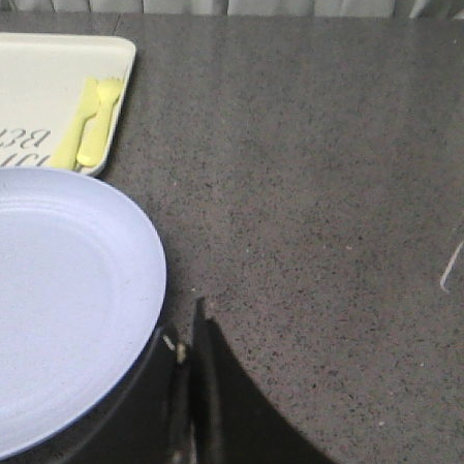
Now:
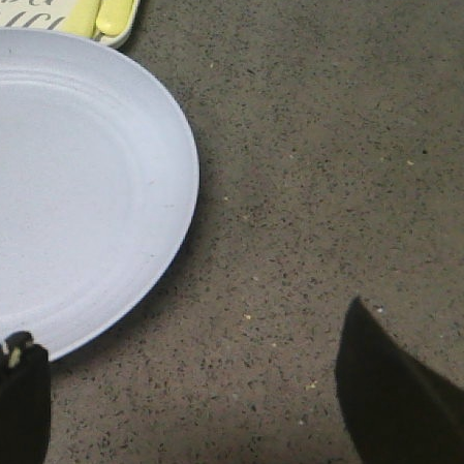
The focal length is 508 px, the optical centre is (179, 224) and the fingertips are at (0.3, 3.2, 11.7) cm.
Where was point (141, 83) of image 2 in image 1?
[116, 202]
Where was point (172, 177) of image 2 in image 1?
[144, 275]
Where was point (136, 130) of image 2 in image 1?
[114, 240]
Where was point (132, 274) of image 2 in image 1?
[113, 361]
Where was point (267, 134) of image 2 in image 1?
[225, 234]
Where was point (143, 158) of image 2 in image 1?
[120, 262]
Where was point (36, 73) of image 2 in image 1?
[27, 201]
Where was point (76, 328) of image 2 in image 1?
[65, 412]
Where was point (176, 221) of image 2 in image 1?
[149, 312]
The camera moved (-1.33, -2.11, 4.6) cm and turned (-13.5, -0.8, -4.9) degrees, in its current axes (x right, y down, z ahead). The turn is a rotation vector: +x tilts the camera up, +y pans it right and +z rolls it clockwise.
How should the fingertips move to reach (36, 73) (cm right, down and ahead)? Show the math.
Same point in image 1: (27, 201)
Lens distortion: small
With the camera's turn undone = (27, 201) rotated by (13.5, 0.8, 4.9) degrees = (36, 65)
Disparity in y = 65 - 73 = -8 px, too small to triangulate
Depth ~ 32.9 cm
Right of the camera = (x - centre x) * depth / focal length = (36 - 179) * 32.9 / 508 = -9.3 cm
Down from the camera = (y - centre y) * depth / focal length = (73 - 224) * 32.9 / 508 = -9.8 cm
Offset = (right, down, depth) - fingertips = (-9.3, -9.8, 32.9) - (0.3, 3.2, 11.7) = (-9.6, -13.0, 21.2) cm
Is that point where the fingertips would close? no
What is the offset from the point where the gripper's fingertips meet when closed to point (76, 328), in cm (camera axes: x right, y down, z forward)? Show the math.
Same point in image 1: (65, 412)
Lens distortion: small
With the camera's turn undone = (65, 412) rotated by (13.5, 0.8, 4.9) degrees = (69, 275)
Disparity in y = 275 - 328 = -53 px
Pixels from centre = 275 - 224 = 51 px
Depth = (focal length * move down - pixels from centre * move ahead) / disparity = (508 * (-2.11) - 51 * 4.6) / (-53) = (-1071.88 - 234.6) / (-53) = -1306.48 / (-53) = 24.7 cm
Right of the camera = (x - centre x) * depth / focal length = (76 - 179) * 24.7 / 508 = -5.0 cm
Down from the camera = (y - centre y) * depth / focal length = (328 - 224) * 24.7 / 508 = 5.1 cm
Offset = (right, down, depth) - fingertips = (-5.0, 5.1, 24.7) - (0.3, 3.2, 11.7) = (-5.3, 1.9, 13.0) cm
Is that point where the fingertips would close? no
